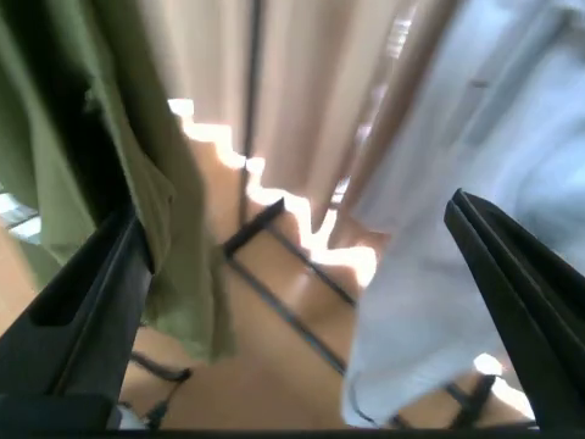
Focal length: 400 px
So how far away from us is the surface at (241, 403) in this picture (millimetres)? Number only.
932
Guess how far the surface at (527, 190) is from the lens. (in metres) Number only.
0.263
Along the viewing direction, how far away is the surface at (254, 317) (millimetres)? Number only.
1039
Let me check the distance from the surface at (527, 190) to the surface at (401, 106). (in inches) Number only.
17.5
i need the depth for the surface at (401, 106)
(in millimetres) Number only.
672
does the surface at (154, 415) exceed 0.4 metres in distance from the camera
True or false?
True.
